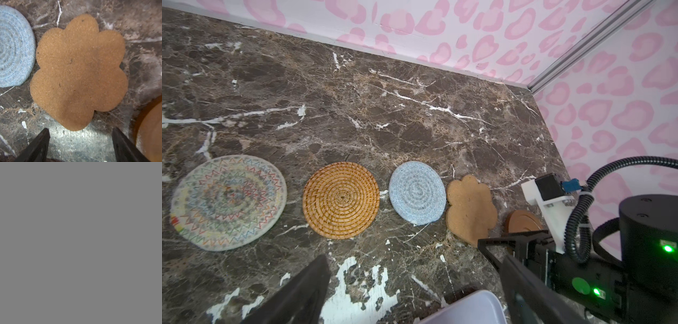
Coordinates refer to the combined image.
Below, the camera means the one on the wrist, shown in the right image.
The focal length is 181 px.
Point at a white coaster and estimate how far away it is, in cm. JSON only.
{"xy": [228, 202], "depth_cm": 21.5}
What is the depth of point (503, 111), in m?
0.52
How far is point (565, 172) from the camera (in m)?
0.53
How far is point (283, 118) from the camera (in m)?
0.28
